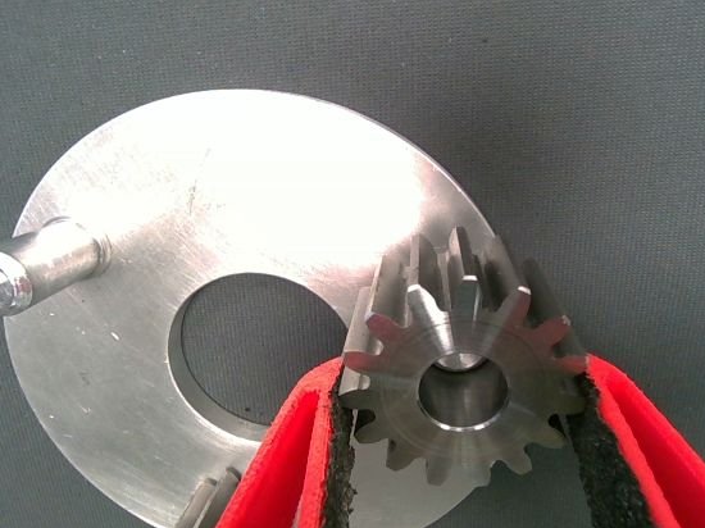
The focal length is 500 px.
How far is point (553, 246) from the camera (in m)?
0.125
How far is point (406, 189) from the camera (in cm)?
11.4
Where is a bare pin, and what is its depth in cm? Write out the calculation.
Location: (58, 258)
Edges: (31, 232), (60, 290)
Size in pixels = sqrt((60 - 31)**2 + (290 - 232)**2) = 65 px
Real size ~ 1.4 cm
Distance = focal length * real size / size in pixels = 500 * 1.4 / 65 = 10.8 cm
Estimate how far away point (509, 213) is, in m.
0.123
